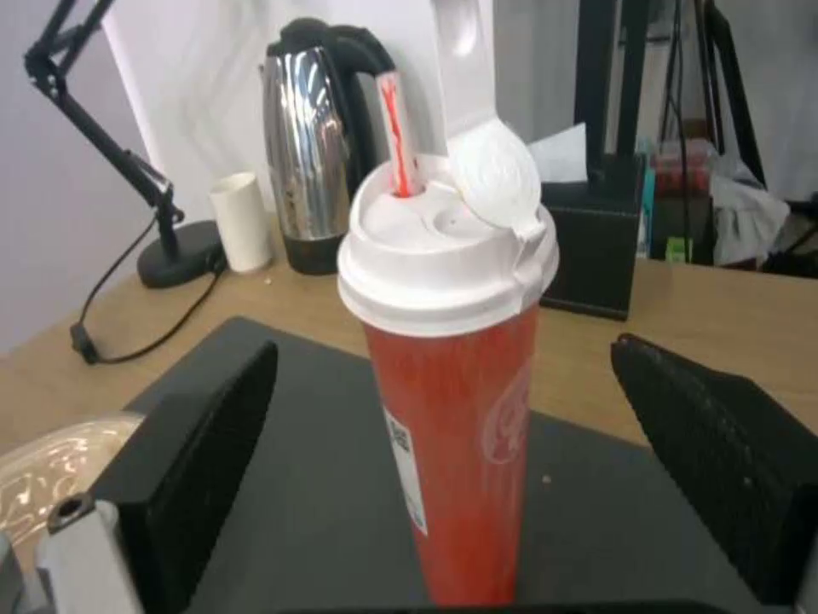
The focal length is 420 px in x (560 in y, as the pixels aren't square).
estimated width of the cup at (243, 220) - 69 millimeters
